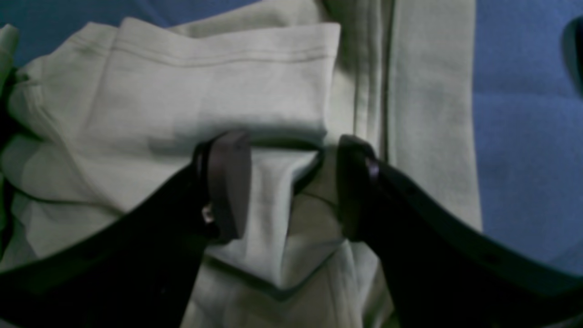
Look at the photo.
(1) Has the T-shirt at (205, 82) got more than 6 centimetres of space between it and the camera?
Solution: yes
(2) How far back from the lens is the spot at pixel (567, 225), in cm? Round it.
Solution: I'd say 12 centimetres.
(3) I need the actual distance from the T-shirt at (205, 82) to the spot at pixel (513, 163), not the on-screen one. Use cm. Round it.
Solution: Around 17 centimetres, point to point.
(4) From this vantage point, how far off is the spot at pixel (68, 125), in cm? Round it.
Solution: That's 14 centimetres.
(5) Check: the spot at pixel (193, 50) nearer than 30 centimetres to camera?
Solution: yes
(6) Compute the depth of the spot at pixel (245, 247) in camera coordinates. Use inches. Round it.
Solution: 4 inches or so.
